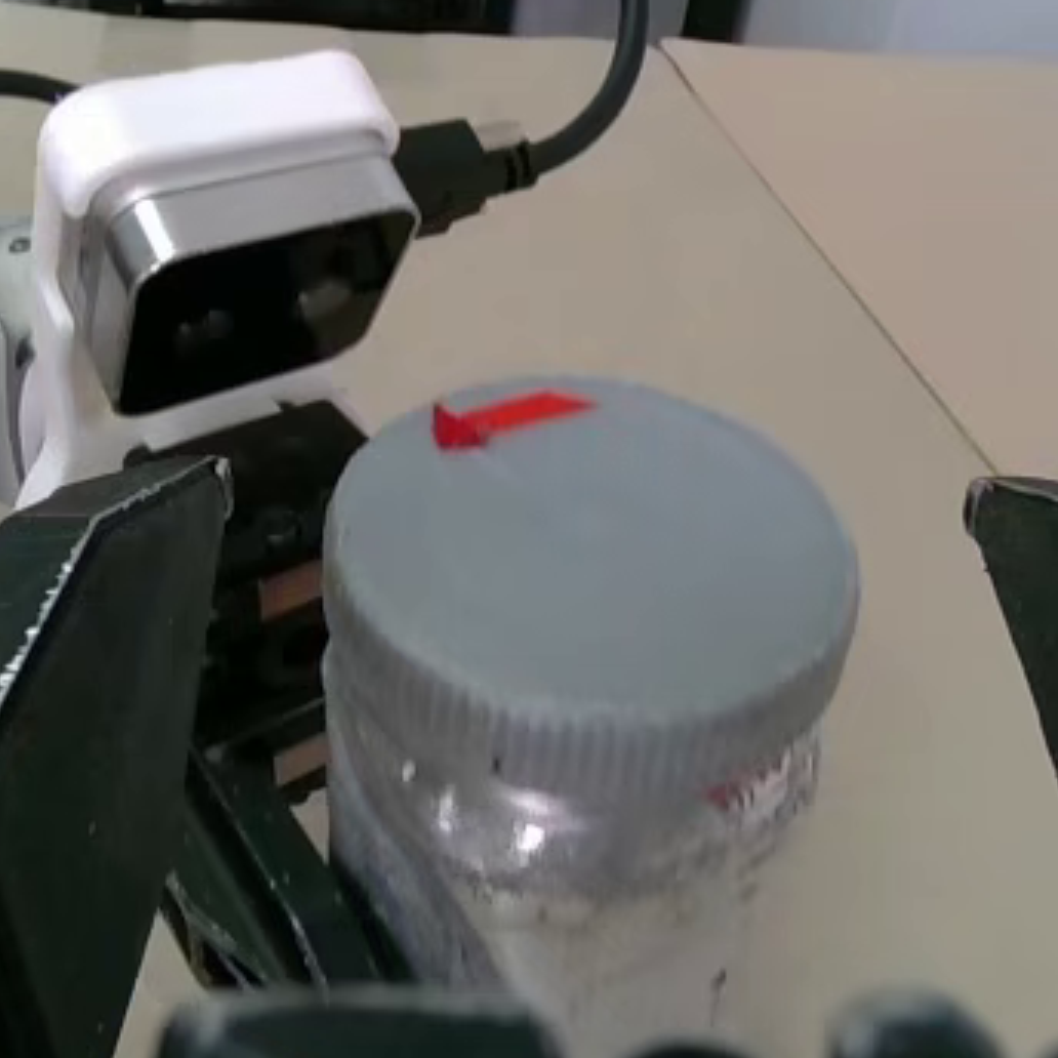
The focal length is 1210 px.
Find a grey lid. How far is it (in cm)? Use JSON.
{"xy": [595, 604], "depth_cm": 10.3}
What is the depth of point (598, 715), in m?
0.094
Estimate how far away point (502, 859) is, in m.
0.104
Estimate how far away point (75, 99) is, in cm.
14.6
